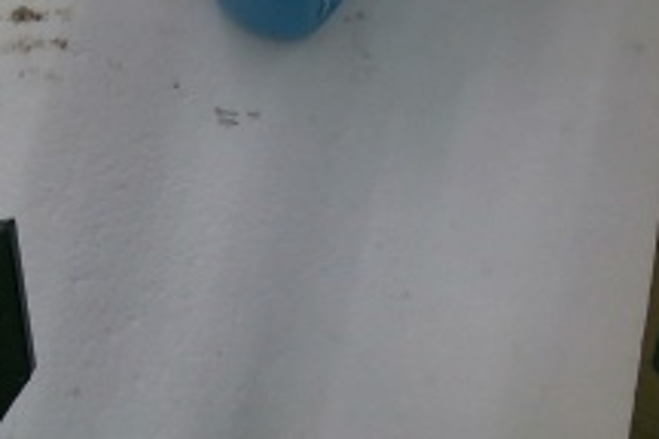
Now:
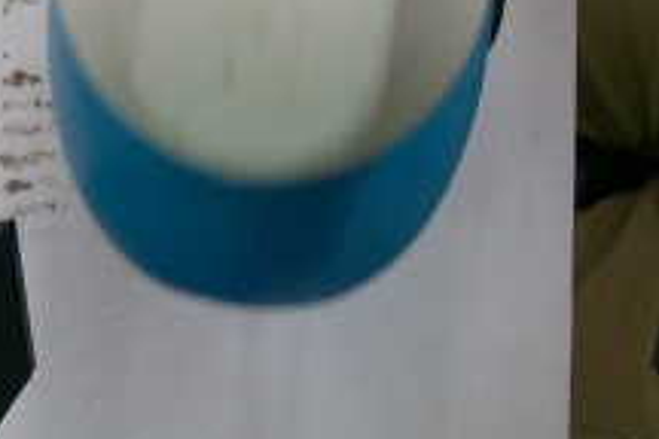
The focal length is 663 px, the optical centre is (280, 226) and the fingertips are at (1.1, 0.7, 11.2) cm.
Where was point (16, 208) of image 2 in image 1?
[21, 41]
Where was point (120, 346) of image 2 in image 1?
[122, 217]
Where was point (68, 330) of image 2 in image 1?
[61, 192]
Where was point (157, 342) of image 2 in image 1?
[164, 223]
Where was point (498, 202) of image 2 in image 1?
[585, 114]
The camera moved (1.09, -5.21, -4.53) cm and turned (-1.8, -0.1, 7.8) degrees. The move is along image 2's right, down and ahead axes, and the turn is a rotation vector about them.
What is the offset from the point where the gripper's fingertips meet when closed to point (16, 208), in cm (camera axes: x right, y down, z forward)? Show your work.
In image 1: (21, 41)
Lens distortion: small
Without the rotation = (21, 41) rotated by (1.8, 0.1, -7.8) degrees = (-4, 56)
Disparity in y = 56 - 208 = -152 px
Pixels from centre = 56 - 226 = -170 px
Depth = (focal length * move down - pixels from centre * move ahead) / disparity = (663 * (-5.21) - (-170) * (-4.53)) / (-152) = (-3454.23 - 770.1) / (-152) = -4224.33 / (-152) = 27.8 cm
Right of the camera = (x - centre x) * depth / focal length = (16 - 280) * 27.8 / 663 = -11.1 cm
Down from the camera = (y - centre y) * depth / focal length = (208 - 226) * 27.8 / 663 = -0.8 cm
Offset = (right, down, depth) - fingertips = (-11.1, -0.8, 27.8) - (1.1, 0.7, 11.2) = (-12.2, -1.5, 16.6) cm
Between the fingers? no
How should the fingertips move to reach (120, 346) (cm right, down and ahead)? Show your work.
In image 1: (122, 217)
Lens distortion: small
Without the rotation = (122, 217) rotated by (1.8, 0.1, -7.8) degrees = (122, 218)
Disparity in y = 218 - 346 = -128 px
Pixels from centre = 218 - 226 = -8 px
Depth = (focal length * move down - pixels from centre * move ahead) / disparity = (663 * (-5.21) - (-8) * (-4.53)) / (-128) = (-3454.23 - 36.24) / (-128) = -3490.47 / (-128) = 27.3 cm
Right of the camera = (x - centre x) * depth / focal length = (120 - 280) * 27.3 / 663 = -6.6 cm
Down from the camera = (y - centre y) * depth / focal length = (346 - 226) * 27.3 / 663 = 4.9 cm
Offset = (right, down, depth) - fingertips = (-6.6, 4.9, 27.3) - (1.1, 0.7, 11.2) = (-7.7, 4.2, 16.1) cm
Between the fingers? no
